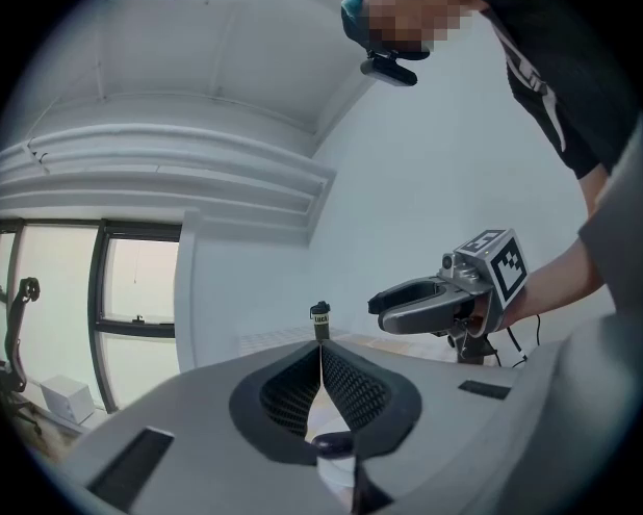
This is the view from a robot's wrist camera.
### how far is the spot at (x=269, y=287) from the spot at (x=314, y=121) in real life
82.6 inches

### Say the depth of the spot at (x=339, y=273).
40.9 inches

### Q: distance between the spot at (x=339, y=273) and the spot at (x=210, y=322)?
38.2 inches

### Report the depth difference of the spot at (x=248, y=309) with respect to the spot at (x=360, y=236).
7.4 inches

### From this vantage point, how far off is the spot at (x=314, y=121)?
65.9 inches

### Range to the spot at (x=304, y=281)?
54.0 inches

### Find the distance between the spot at (x=269, y=287) and the camera.
47.4 inches

